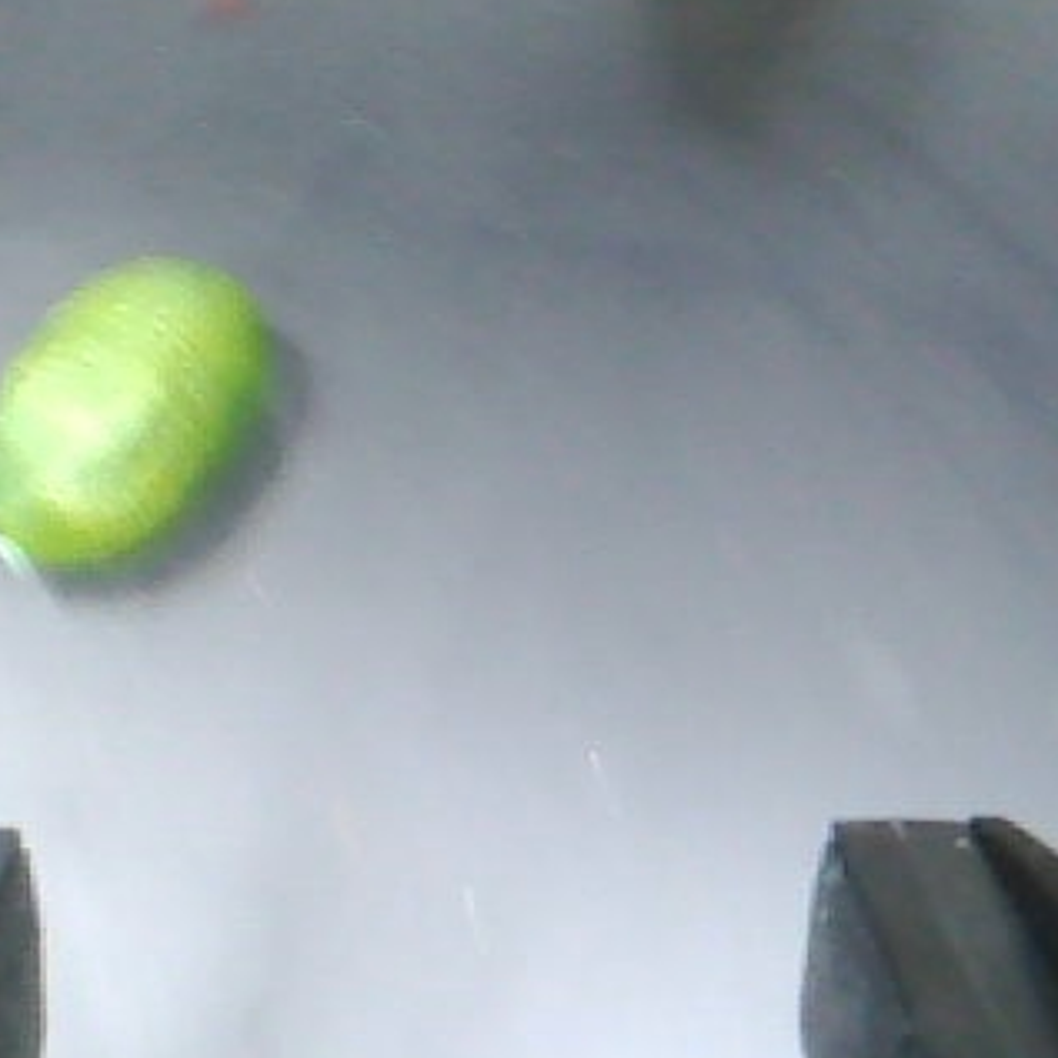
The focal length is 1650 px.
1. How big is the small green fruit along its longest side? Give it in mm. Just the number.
82
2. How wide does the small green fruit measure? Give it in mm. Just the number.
55
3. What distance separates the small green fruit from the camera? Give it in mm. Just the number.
371
